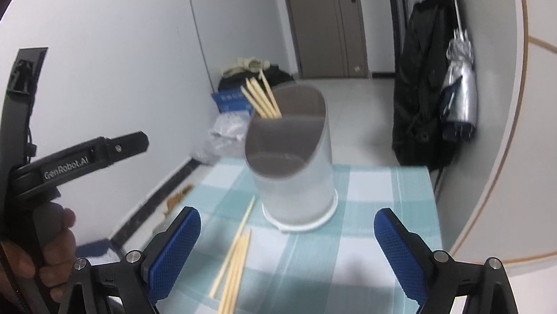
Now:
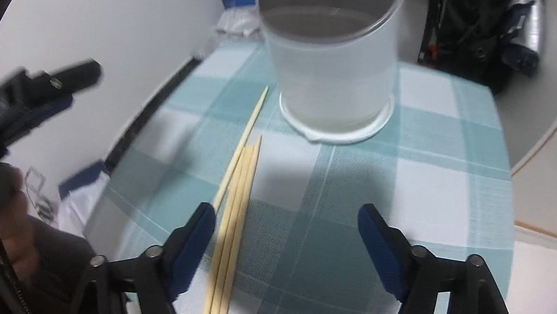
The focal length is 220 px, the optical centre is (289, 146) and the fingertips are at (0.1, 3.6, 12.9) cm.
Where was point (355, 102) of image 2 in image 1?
[306, 206]
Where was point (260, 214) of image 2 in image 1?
[250, 275]
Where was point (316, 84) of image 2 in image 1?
[281, 199]
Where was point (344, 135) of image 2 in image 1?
[304, 226]
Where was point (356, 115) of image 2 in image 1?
[309, 213]
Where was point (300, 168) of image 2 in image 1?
[276, 249]
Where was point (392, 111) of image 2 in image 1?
[336, 205]
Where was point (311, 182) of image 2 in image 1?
[282, 256]
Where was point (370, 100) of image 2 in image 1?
[317, 203]
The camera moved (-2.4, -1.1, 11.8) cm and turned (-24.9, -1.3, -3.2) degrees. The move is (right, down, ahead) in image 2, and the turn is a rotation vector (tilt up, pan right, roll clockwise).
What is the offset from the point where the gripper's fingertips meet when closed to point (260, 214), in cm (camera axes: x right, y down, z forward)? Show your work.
Same point in image 1: (250, 275)
Lens distortion: too large to triangulate
Estimated depth ~ 16.9 cm
Right of the camera ~ -2.3 cm
Down from the camera ~ 5.4 cm
From the fingertips = (right, down, depth) - fingertips = (-2.3, 5.4, 16.9) - (0.1, 3.6, 12.9) = (-2.4, 1.8, 4.0) cm
Would closing now pinch that exact spot? no
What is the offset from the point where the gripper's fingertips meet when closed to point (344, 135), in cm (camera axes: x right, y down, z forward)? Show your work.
Same point in image 1: (304, 226)
Lens distortion: small
With the camera's turn undone = (304, 226) rotated by (24.9, 1.3, 3.2) degrees = (306, 128)
Shift in x = 306 - 344 = -38 px
Pixels from centre = 306 - 289 = 17 px
Depth = (focal length * move right - pixels from centre * move ahead) / shift = (220 * (-2.4) - 17 * 11.8) / (-38) = (-528 - 200.6) / (-38) = -728.6 / (-38) = 19.2 cm
Right of the camera ~ 5.0 cm
Down from the camera ~ -1.0 cm
From the fingertips = (right, down, depth) - fingertips = (5.0, -1.0, 19.2) - (0.1, 3.6, 12.9) = (4.9, -4.6, 6.3) cm
Would closing now pinch that exact spot? no
